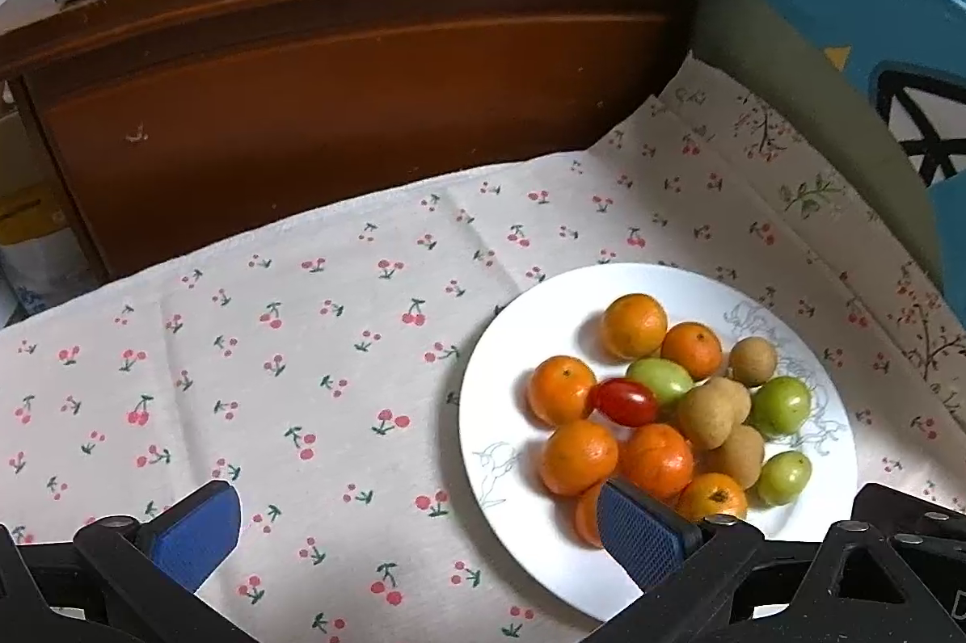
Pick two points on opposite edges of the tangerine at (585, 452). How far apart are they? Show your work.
True size: about 3.4 cm
Endpoints: (540, 475), (614, 438)
Apparent size = sqrt((614 - 540)^2 + (475 - 438)^2) = 83 px
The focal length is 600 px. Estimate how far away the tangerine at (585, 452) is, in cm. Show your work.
Distance = focal length * true size / apparent size = 600 * 3.4 / 83 = 24.6 cm
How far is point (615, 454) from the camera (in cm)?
23.7
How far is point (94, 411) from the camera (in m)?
0.283
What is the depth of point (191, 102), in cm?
32.6
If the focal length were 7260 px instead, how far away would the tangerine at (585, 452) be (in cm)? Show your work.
Distance = focal length * true size / apparent size = 7260 * 3.4 / 83 = 297.4 cm
